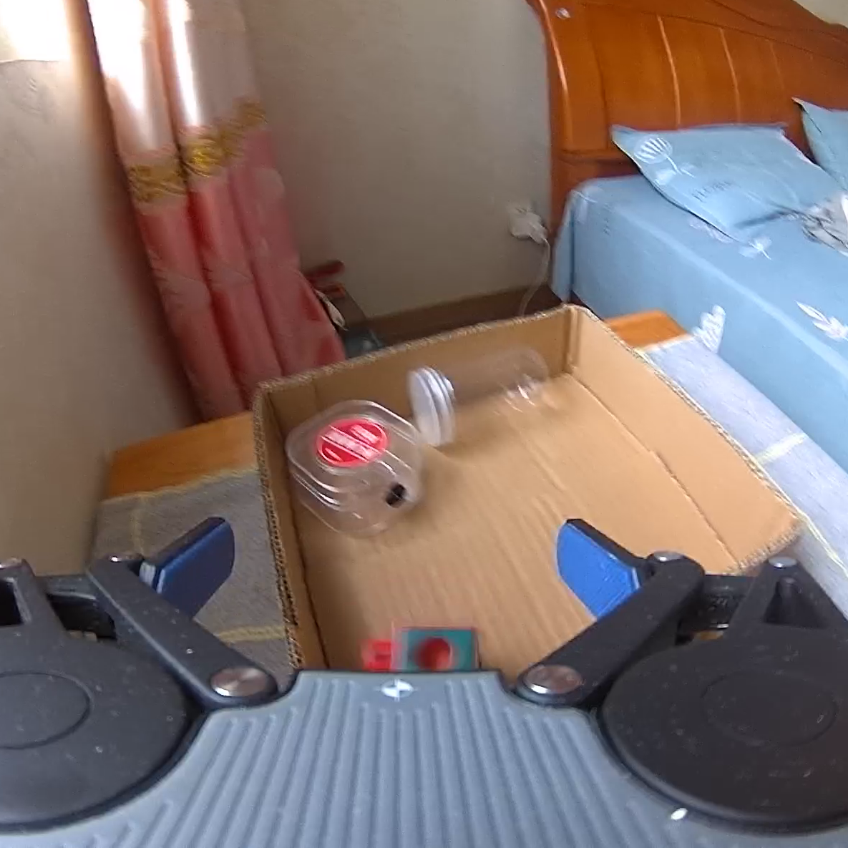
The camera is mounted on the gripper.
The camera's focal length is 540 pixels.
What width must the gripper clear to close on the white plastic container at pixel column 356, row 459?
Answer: approximately 8.9 centimetres
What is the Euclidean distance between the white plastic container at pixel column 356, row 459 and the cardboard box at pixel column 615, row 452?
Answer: approximately 18.1 centimetres
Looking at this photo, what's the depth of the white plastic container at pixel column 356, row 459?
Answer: approximately 31.9 centimetres
